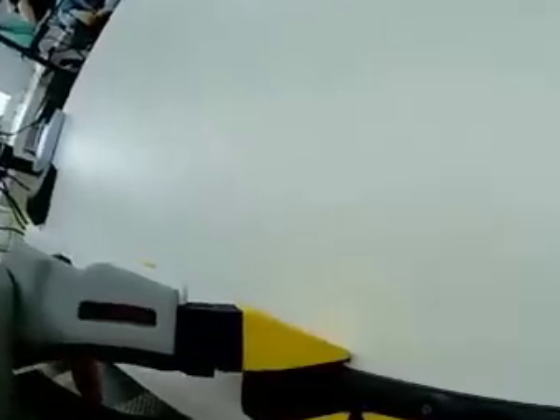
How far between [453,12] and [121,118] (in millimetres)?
342

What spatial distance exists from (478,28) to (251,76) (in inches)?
5.82

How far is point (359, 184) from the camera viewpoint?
0.159m

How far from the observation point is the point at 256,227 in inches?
7.41

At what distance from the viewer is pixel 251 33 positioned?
0.253 metres

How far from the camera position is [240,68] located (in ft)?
0.802

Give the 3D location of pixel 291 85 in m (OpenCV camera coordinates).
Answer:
(0.004, -0.077, 0.206)

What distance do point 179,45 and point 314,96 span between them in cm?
21.9

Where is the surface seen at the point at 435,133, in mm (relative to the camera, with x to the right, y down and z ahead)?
(67, -36, 143)

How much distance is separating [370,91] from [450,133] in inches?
1.96

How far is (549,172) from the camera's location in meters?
0.108

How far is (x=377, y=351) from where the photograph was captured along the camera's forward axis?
131 mm

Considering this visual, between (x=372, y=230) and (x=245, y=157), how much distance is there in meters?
0.096

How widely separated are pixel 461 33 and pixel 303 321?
0.167 m

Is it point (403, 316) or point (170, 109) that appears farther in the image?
point (170, 109)

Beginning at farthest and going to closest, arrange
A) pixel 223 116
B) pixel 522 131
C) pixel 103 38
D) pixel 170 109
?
pixel 103 38, pixel 170 109, pixel 223 116, pixel 522 131

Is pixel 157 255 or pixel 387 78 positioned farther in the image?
pixel 157 255

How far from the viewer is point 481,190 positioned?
124 mm

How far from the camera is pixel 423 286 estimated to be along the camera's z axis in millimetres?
128

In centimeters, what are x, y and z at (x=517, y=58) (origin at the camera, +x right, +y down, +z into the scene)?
(10.7, -7.8, 12.7)

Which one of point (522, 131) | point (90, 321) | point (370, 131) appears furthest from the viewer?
point (370, 131)

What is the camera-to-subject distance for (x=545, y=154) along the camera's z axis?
111mm

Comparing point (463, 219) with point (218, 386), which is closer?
point (463, 219)
